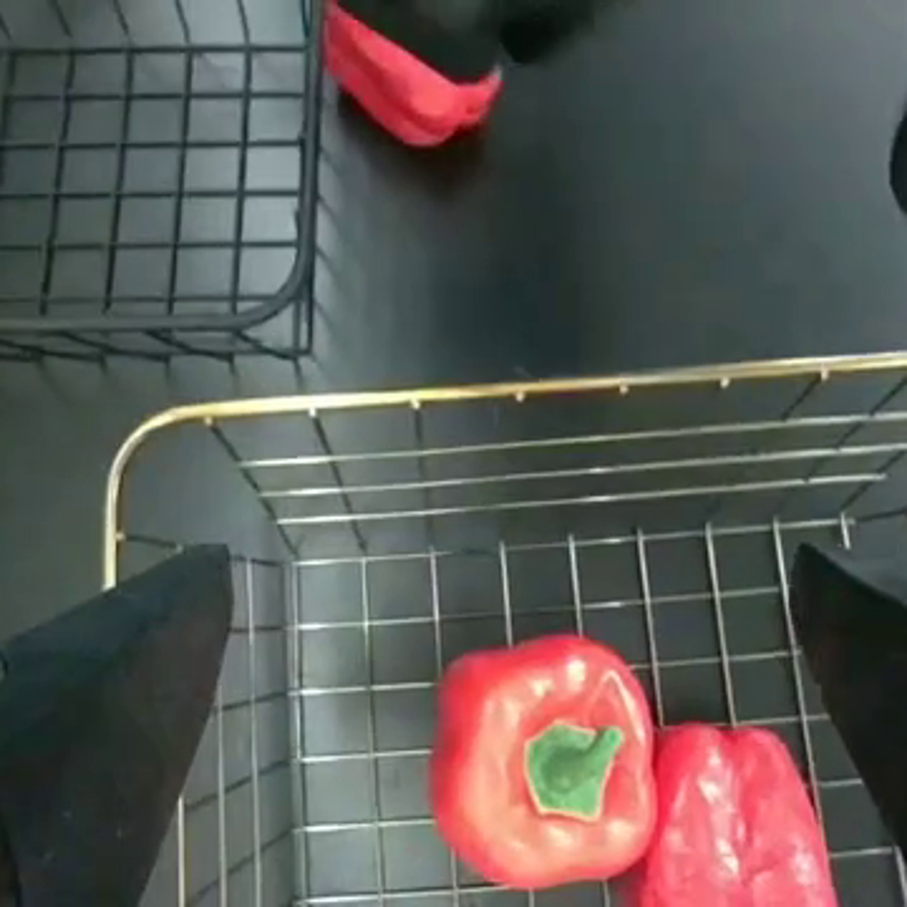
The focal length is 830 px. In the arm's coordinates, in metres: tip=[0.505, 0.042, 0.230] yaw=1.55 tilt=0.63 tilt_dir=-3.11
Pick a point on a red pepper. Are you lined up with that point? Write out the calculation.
Red pepper: pixel (545, 729)
Going straight down, the gripper lands at: (508, 646)
Gap right in the picture: about 0.012 m
Gap up in the picture: about -0.026 m
Picture right, in the arm's axes = (cos(yaw), sin(yaw)) = (cos(1.55), sin(1.55)) = (0.021, 1.000)
Picture up, in the arm's axes = (-sin(yaw), cos(yaw)) = (-1.000, 0.021)
Move = gap right * picture right + gap up * picture up = 0.012 * (0.021, 1.000) + (-0.026) * (-1.000, 0.021) = (0.026, 0.011) m
New position = tip + move = (0.505, 0.042) + (0.026, 0.011) = (0.531, 0.053) m
Length of the move = sqrt(0.026^2 + 0.011^2) = 0.028 m
Lined up (within 0.02 m)? 0.028 >= 0.02, so no
